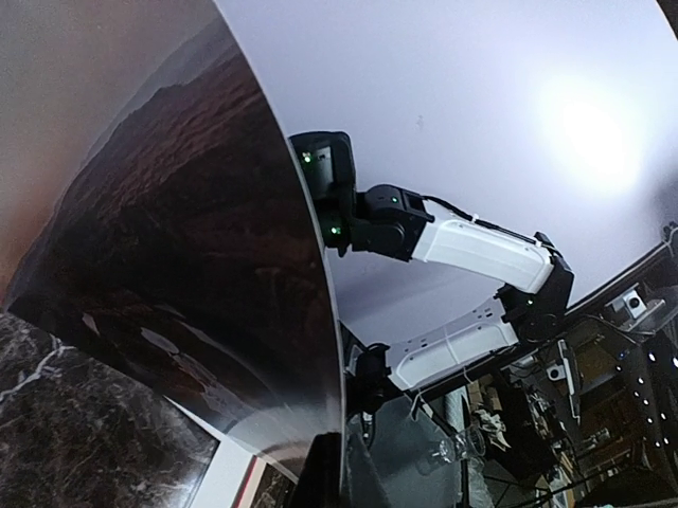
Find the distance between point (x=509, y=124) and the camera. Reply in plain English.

Somewhere near 555 millimeters.

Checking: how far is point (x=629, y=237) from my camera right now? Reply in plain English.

Its depth is about 580 millimeters.

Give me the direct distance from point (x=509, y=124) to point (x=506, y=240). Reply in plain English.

That's roughly 297 millimeters.

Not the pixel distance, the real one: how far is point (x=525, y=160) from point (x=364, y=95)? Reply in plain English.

Approximately 311 millimeters.

